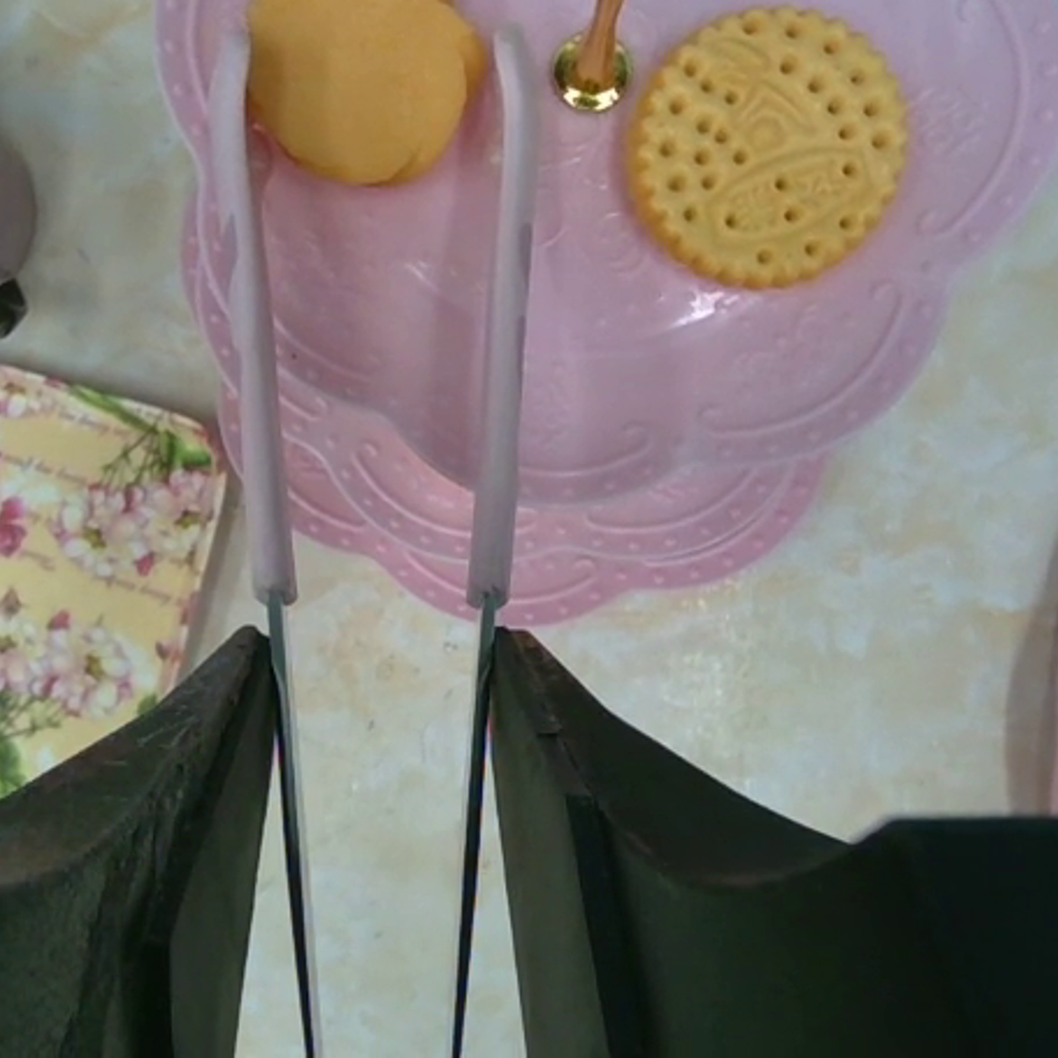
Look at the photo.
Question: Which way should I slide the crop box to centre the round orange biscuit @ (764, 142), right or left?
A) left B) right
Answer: B) right

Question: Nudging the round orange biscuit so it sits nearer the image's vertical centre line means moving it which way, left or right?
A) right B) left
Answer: B) left

